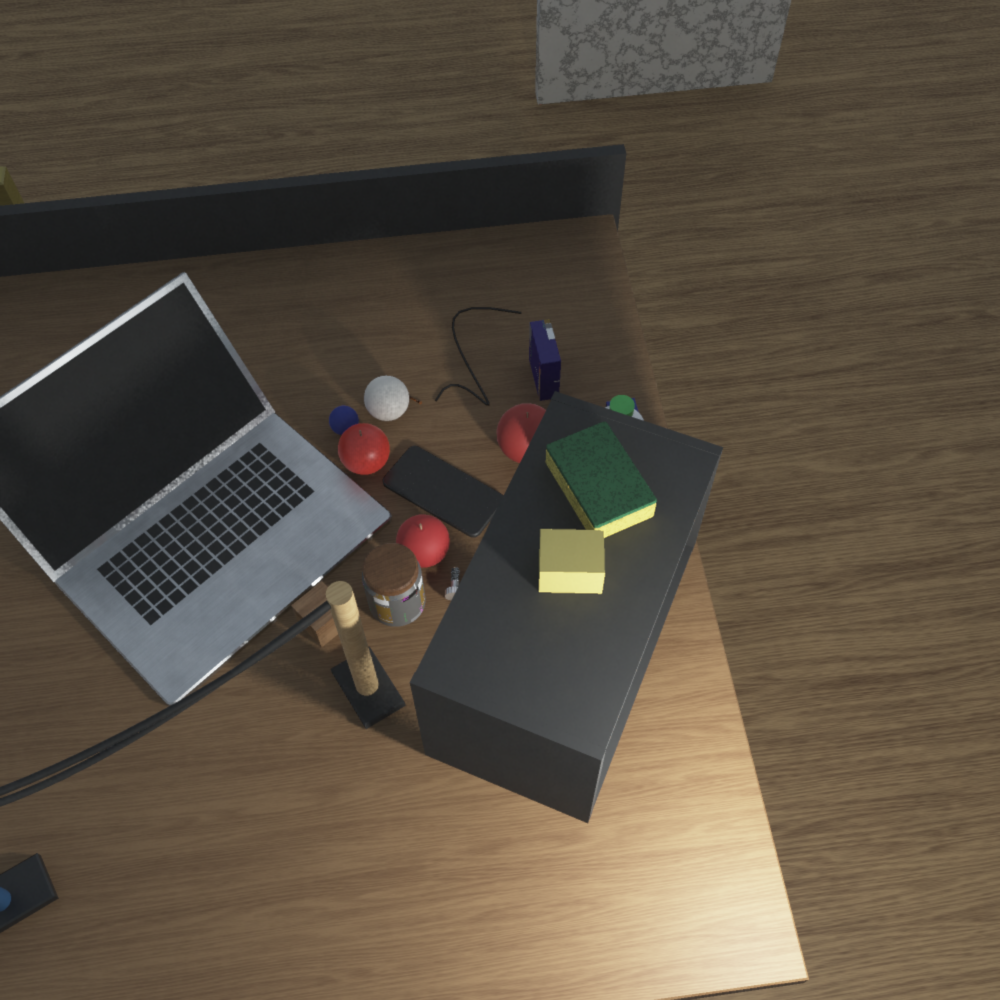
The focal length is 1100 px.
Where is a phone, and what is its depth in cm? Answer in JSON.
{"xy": [443, 491], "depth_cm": 142.8}
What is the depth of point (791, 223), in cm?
257.6
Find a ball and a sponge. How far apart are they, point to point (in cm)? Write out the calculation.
Ball: pixel (386, 398), depth ≈ 145.0 cm
Sponge: pixel (600, 480), depth ≈ 114.6 cm
Gap in the image plane ≈ 27.9 cm
Depth gap = 145.0 - 114.6 = 30.4 cm
Total distance = sqrt(gap in the image plane^2 + depth gap^2) = sqrt(27.9^2 + 30.4^2) = 41.3 cm
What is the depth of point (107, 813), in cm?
122.4
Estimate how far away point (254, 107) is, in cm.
280.9
